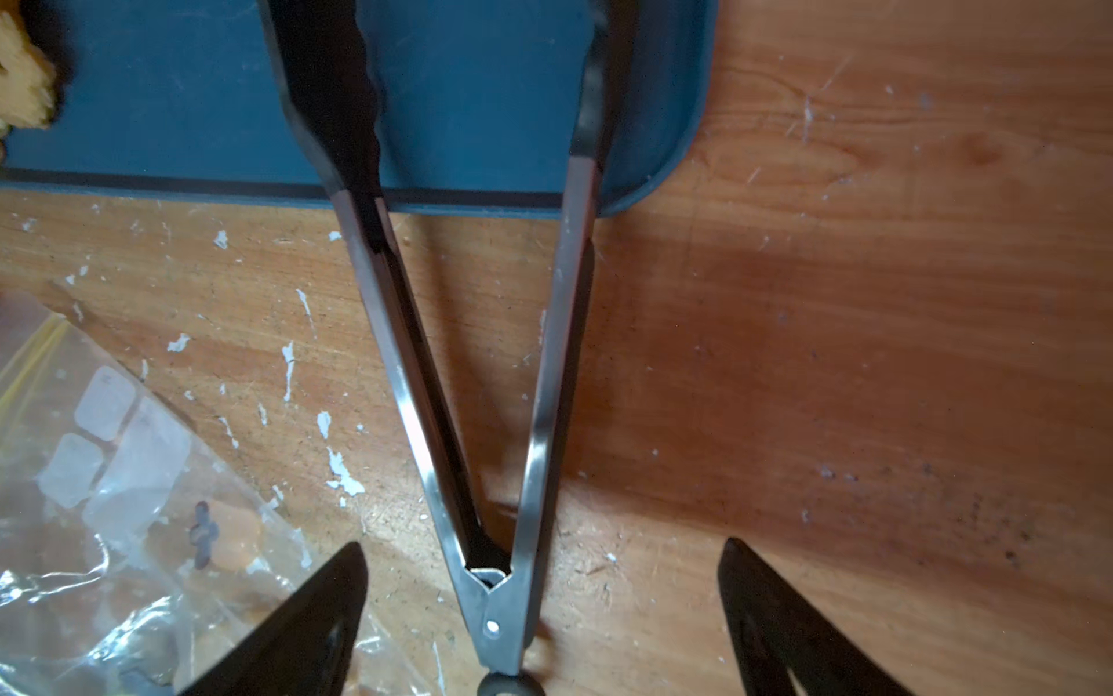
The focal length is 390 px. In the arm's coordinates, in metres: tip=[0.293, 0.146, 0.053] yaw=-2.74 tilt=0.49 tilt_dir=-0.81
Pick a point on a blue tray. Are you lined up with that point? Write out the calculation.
Blue tray: pixel (168, 126)
Going straight down, the gripper lands at: (568, 497)
Error right in the picture ≈ -0.159 m
Error up in the picture ≈ 0.127 m
Picture right, in the arm's axes = (cos(yaw), sin(yaw)) = (cos(-2.74), sin(-2.74)) = (-0.920, -0.391)
Picture up, in the arm's axes = (-sin(yaw), cos(yaw)) = (0.391, -0.920)
Move = error right × picture right + error up × picture up = -0.159 × (-0.920, -0.391) + 0.127 × (0.391, -0.920) = (0.196, -0.055) m
New position = tip + move = (0.293, 0.146) + (0.196, -0.055) = (0.489, 0.091) m
Distance to move = √(0.196² + (-0.055)²) = 0.204 m
Lined up (within 0.02 m)? 0.204 ≥ 0.02, so no
